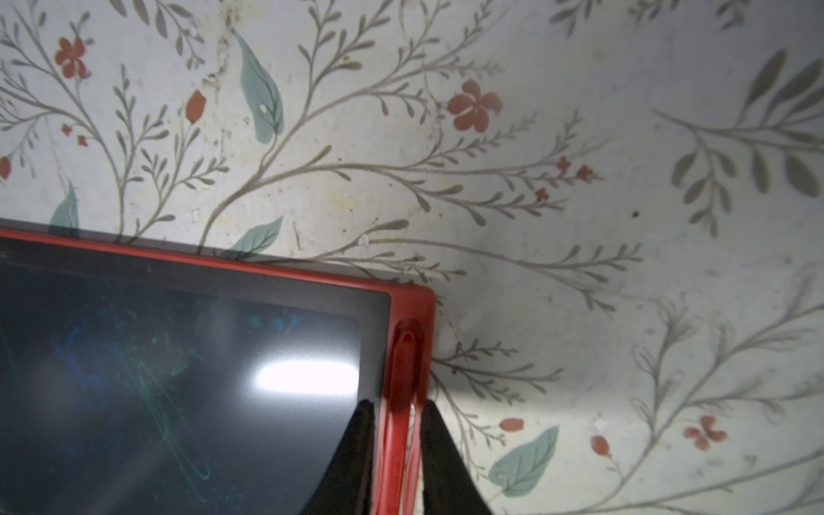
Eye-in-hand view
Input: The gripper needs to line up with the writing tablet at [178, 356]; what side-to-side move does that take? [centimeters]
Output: Left by 8.8 centimeters.
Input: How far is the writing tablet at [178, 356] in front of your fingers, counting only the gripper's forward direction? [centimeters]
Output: Approx. 2.2 centimeters.
